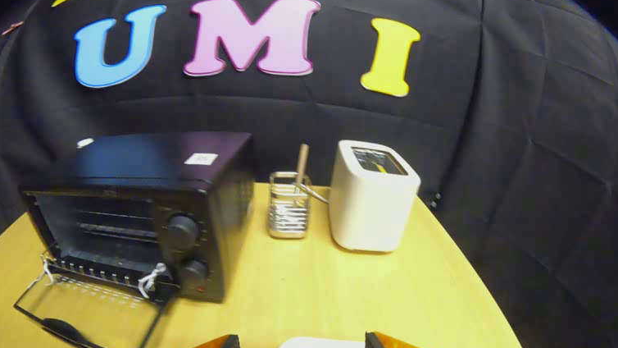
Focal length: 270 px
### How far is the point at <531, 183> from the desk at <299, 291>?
84.0cm

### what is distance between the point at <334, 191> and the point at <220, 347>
43.3cm

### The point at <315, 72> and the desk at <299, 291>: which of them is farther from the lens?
The point at <315, 72>

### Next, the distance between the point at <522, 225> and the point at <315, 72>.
87.1cm

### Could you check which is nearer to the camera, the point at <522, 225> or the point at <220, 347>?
The point at <220, 347>

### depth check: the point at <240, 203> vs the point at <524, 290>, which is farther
The point at <524, 290>

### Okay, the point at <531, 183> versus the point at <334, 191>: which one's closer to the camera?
The point at <334, 191>

